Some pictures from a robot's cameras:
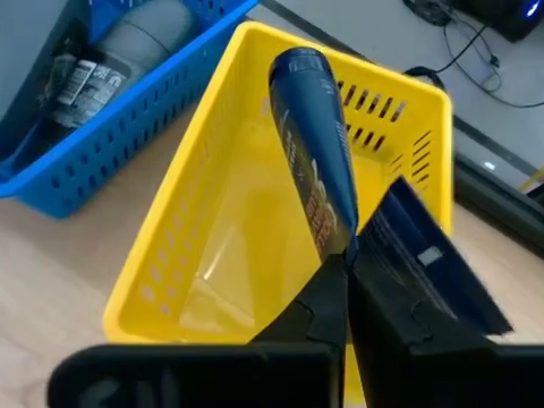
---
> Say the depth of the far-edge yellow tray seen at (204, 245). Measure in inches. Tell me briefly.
7.3in or so.
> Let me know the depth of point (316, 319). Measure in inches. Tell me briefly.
Approximately 2.5in.
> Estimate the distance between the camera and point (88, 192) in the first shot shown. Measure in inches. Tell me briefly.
Roughly 7.0in.
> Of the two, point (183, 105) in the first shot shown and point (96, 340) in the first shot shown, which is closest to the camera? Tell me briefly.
Point (96, 340) in the first shot shown, I think.
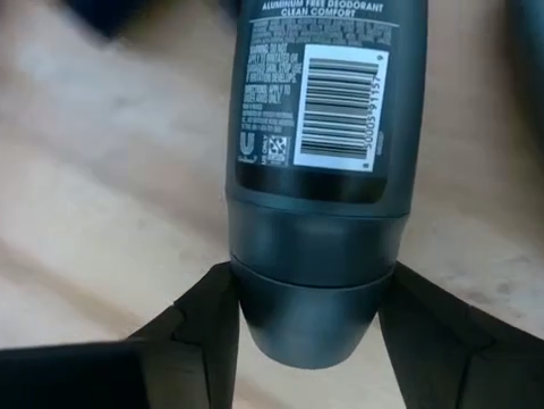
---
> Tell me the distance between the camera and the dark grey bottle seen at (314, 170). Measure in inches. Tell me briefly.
2.9in, roughly.
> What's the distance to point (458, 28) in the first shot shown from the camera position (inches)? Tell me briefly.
I'd say 70.3in.
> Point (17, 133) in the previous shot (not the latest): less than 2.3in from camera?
No.
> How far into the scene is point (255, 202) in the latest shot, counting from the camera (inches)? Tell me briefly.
It's roughly 3.1in from the lens.
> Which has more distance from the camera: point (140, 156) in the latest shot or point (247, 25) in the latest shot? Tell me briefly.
That would be point (140, 156) in the latest shot.
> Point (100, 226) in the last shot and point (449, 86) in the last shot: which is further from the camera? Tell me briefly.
Point (100, 226) in the last shot is further.
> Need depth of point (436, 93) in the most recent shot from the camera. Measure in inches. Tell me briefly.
That's 4.3in.
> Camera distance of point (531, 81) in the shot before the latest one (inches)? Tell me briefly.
67.4in or so.
